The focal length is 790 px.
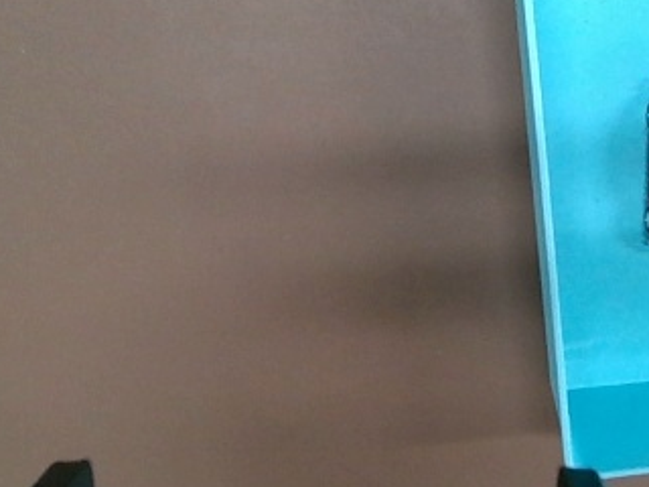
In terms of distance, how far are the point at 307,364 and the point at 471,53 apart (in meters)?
0.247

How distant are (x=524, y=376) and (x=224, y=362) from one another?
21.7cm

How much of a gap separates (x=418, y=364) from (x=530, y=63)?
0.239 meters

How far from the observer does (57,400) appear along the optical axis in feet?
1.977

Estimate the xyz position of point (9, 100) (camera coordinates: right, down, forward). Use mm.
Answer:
(-215, -98, 548)

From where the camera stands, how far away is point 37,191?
562 mm

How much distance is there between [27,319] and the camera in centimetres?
58.9

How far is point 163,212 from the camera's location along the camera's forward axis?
1.826 feet

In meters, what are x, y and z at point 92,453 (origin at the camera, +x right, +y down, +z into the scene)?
(-0.173, 0.157, 0.611)

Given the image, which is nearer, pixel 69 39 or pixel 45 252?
pixel 69 39

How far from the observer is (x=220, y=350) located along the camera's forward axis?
579mm

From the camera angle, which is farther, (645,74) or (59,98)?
(59,98)

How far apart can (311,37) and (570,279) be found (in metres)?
0.242

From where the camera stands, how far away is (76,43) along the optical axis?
53.3cm

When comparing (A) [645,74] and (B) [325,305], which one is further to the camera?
(B) [325,305]

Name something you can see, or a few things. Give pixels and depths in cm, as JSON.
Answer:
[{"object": "box", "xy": [538, 179], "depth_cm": 44.6}]

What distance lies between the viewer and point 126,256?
22.36 inches

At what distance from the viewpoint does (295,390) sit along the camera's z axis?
0.581 meters
